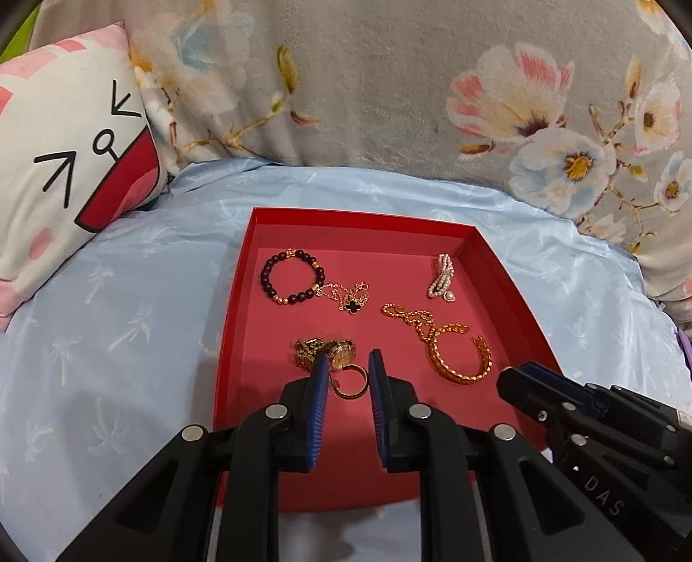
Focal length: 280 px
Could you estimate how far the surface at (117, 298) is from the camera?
199 mm
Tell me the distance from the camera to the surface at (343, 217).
267 mm
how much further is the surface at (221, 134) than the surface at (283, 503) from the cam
236 mm
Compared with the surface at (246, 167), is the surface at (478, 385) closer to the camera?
yes
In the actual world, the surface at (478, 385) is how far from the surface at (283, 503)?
174 mm
